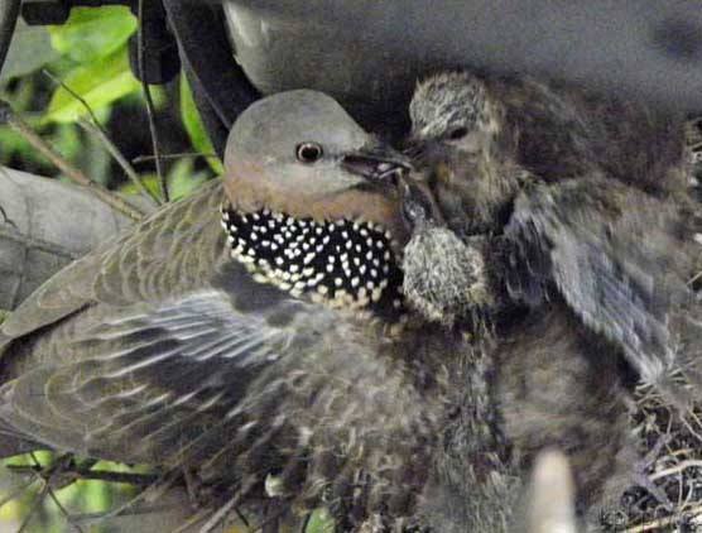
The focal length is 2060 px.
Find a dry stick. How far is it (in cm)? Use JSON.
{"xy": [97, 475], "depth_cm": 51.7}
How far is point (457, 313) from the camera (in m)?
0.439
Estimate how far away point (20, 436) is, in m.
0.504
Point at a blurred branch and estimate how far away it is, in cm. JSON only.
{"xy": [106, 140], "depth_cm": 58.1}
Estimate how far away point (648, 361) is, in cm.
44.5
